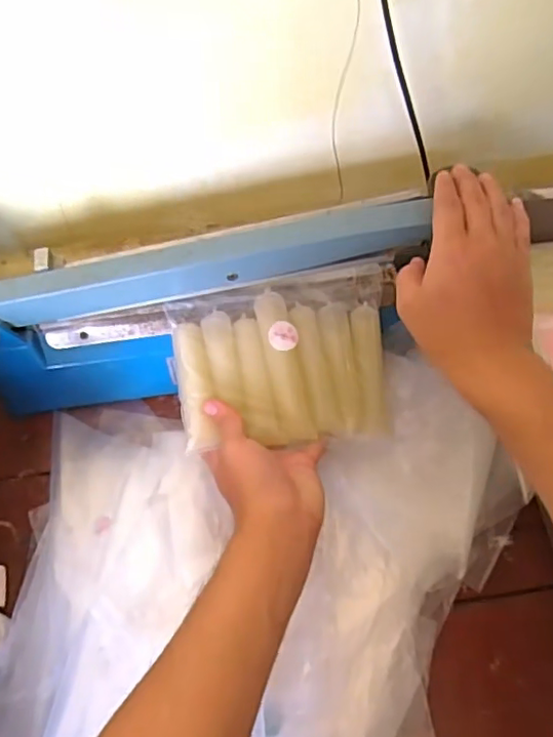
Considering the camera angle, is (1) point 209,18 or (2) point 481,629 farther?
(1) point 209,18

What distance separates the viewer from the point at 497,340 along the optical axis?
1.227ft

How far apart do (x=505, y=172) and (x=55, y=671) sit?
60.4cm

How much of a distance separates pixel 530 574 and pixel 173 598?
11.00 inches

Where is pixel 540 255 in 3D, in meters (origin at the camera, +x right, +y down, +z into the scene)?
(0.229, -0.098, 0.529)

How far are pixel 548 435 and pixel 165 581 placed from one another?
0.967ft

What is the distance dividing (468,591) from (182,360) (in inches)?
11.38

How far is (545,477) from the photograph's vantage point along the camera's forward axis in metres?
0.341

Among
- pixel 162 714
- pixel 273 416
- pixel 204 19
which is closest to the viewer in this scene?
pixel 162 714

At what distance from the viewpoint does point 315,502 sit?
43.2 cm

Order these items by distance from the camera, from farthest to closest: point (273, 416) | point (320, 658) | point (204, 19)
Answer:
point (204, 19)
point (273, 416)
point (320, 658)

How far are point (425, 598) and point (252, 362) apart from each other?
229mm

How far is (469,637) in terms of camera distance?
0.462m

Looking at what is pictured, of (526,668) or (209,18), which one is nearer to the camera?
(526,668)

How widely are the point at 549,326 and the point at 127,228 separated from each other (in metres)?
0.396

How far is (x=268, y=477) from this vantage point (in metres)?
0.422

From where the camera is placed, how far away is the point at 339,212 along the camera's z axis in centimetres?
50.3

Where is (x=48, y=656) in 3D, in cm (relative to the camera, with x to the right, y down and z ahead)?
(-16.7, 21.2, 44.8)

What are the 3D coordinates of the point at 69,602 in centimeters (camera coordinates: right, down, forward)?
(-15.6, 17.6, 46.0)

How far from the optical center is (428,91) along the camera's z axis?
535 mm

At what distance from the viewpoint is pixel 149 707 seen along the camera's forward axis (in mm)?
328

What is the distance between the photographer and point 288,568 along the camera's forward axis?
15.49 inches

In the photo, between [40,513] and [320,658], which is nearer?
[320,658]
